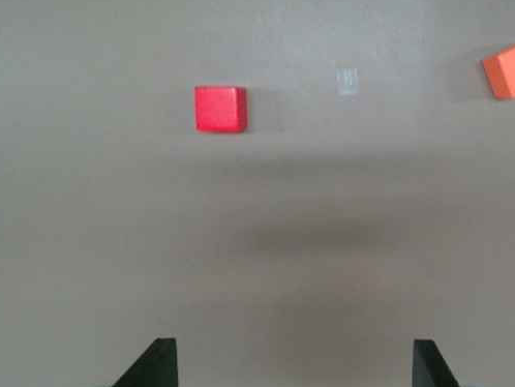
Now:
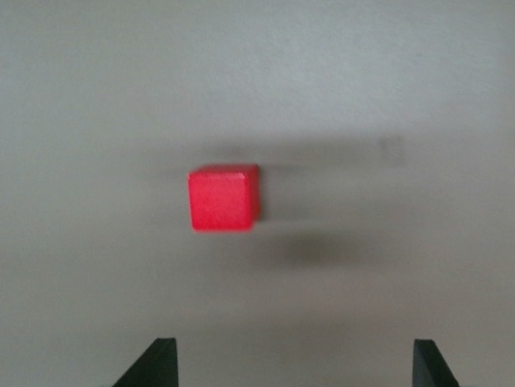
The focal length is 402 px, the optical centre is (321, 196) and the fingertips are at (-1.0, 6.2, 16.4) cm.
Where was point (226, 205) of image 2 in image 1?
[222, 112]
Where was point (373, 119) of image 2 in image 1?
[333, 54]
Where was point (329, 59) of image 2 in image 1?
[300, 7]
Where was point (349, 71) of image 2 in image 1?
[314, 17]
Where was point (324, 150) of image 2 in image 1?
[295, 77]
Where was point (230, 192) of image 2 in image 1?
[225, 103]
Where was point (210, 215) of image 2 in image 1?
[210, 120]
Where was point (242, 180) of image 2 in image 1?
[234, 94]
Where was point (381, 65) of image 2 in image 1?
[338, 13]
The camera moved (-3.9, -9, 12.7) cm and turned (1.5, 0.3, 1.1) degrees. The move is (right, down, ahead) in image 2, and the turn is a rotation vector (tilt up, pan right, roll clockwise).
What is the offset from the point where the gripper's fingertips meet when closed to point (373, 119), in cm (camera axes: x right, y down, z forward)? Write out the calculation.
Match in image 1: (333, 54)
Lens distortion: small
Without the rotation = (333, 54) rotated by (-1.5, -0.3, -1.1) degrees = (328, 66)
Shift in y = 66 − 119 = -53 px
Pixels from centre = 66 − 196 = -130 px
Depth = (focal length × move down − pixels from centre × move ahead) ÷ shift = (402 × (-9) − (-130) × 12.7) ÷ (-53) = (-3618 − (-1651)) ÷ (-53) = -1967 ÷ (-53) = 37.1 cm
Right of the camera = (x − centre x) × depth ÷ focal length = (373 − 321) × 37.1 ÷ 402 = 4.8 cm
Down from the camera = (y − centre y) × depth ÷ focal length = (119 − 196) × 37.1 ÷ 402 = -7.1 cm
Offset = (right, down, depth) − fingertips = (4.8, -7.1, 37.1) − (-1.0, 6.2, 16.4) = (5.8, -13.3, 20.7) cm
Between the fingers? no
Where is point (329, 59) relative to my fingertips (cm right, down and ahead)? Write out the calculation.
Match in image 1: (300, 7)
Lens distortion: small
Without the rotation = (300, 7) rotated by (-1.5, -0.3, -1.1) degrees = (295, 20)
Shift in y = 20 − 59 = -39 px
Pixels from centre = 20 − 196 = -176 px
Depth = (focal length × move down − pixels from centre × move ahead) ÷ shift = (402 × (-9) − (-176) × 12.7) ÷ (-39) = (-3618 − (-2235.2)) ÷ (-39) = -1382.8 ÷ (-39) = 35.5 cm
Right of the camera = (x − centre x) × depth ÷ focal length = (329 − 321) × 35.5 ÷ 402 = 0.7 cm
Down from the camera = (y − centre y) × depth ÷ focal length = (59 − 196) × 35.5 ÷ 402 = -12.1 cm
Offset = (right, down, depth) − fingertips = (0.7, -12.1, 35.5) − (-1.0, 6.2, 16.4) = (1.7, -18.3, 19.1) cm
Between the fingers? no
